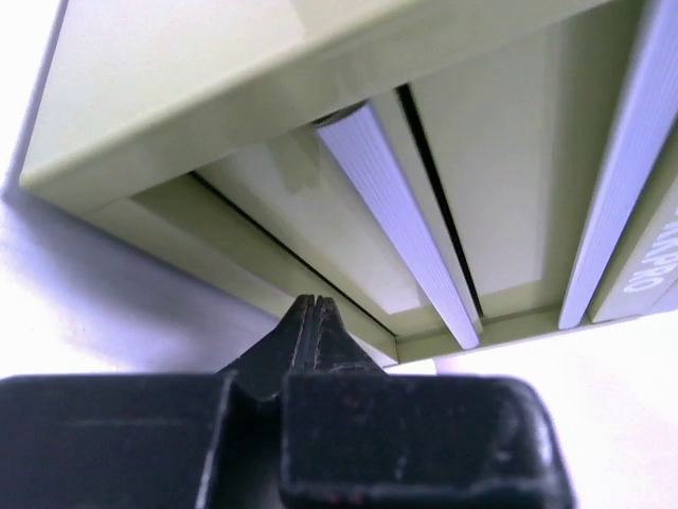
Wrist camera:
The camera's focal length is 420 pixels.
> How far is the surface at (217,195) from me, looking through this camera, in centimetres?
Approximately 12.9 centimetres
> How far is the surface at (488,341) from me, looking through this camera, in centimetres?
Approximately 28.4 centimetres
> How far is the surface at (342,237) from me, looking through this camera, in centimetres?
Approximately 15.8 centimetres
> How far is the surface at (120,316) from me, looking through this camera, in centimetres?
Approximately 10.8 centimetres
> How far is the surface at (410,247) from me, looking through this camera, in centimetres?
Approximately 13.8 centimetres
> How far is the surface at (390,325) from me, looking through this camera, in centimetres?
Approximately 28.0 centimetres
